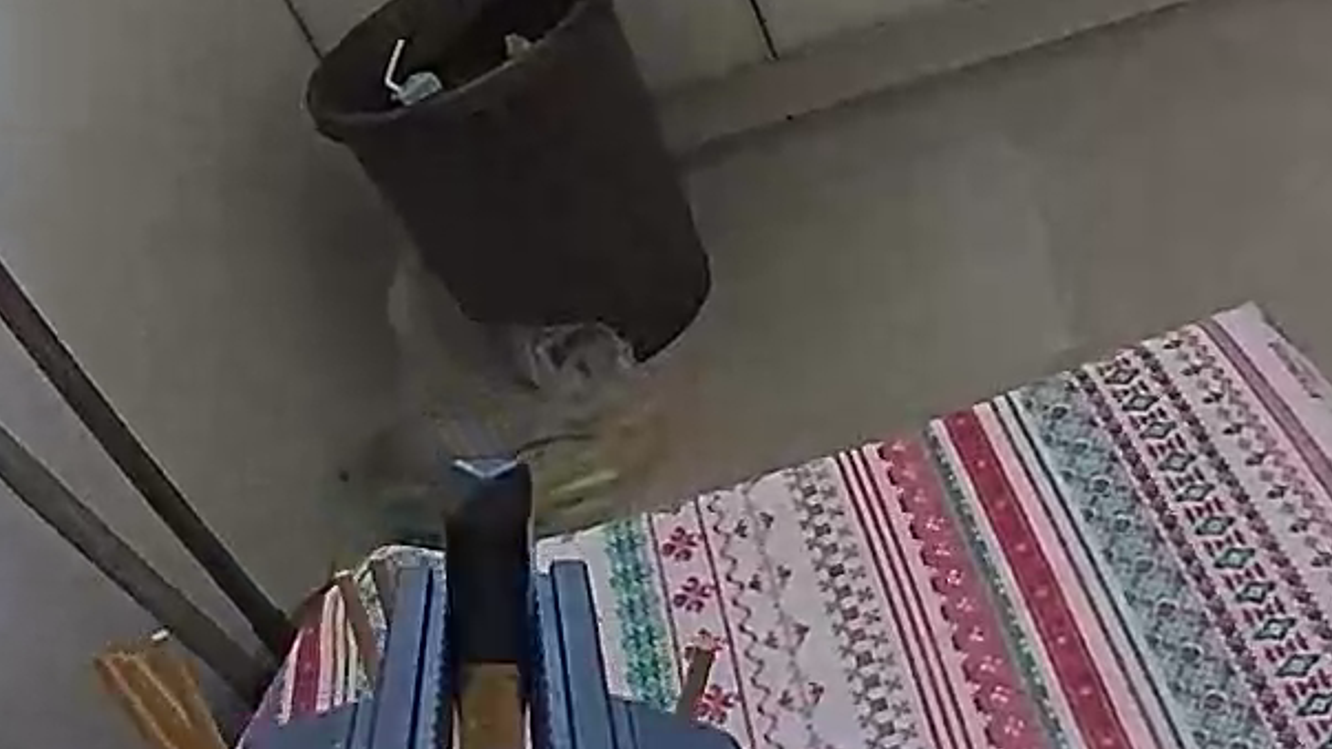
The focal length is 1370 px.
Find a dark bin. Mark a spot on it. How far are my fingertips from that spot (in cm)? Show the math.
Where the fingertips would meet: at (505, 657), depth ≈ 12.9 cm
Dark bin: at (535, 191), depth ≈ 99.3 cm
Forward = object depth − fingertip depth = 99.3 − 12.9 = 86.4 cm
Right of the fingertips ≈ 2.9 cm
Down from the fingertips ≈ -10.2 cm
Distance = √(forward² + right² + down²) = √(86.4² + 2.9² + (-10.2)²) = 87.0 cm
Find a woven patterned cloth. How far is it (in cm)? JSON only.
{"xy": [1125, 659], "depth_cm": 41.0}
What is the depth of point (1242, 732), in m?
0.364
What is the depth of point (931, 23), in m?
1.161
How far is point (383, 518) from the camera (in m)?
1.052
